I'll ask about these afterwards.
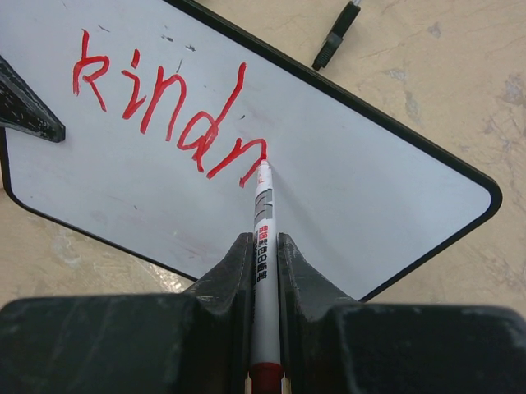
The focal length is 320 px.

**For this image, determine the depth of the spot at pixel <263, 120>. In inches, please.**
6.8

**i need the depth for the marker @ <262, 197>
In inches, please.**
6.2

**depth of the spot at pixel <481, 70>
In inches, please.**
13.8

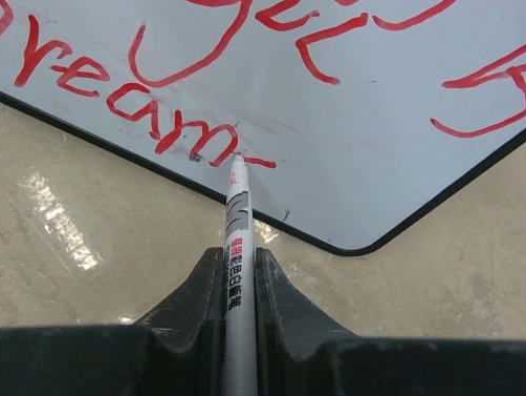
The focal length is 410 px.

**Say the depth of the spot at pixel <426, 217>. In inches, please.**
10.2

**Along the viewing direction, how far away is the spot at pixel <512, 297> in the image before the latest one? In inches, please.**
13.3

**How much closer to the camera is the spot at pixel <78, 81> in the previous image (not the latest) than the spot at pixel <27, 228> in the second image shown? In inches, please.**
1.2

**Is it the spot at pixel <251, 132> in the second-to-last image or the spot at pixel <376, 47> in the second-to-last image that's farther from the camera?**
spot at pixel <376, 47> in the second-to-last image

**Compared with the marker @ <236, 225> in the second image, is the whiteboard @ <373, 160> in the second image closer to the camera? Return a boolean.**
False

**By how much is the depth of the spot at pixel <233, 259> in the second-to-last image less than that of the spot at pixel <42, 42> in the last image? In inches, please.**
2.5

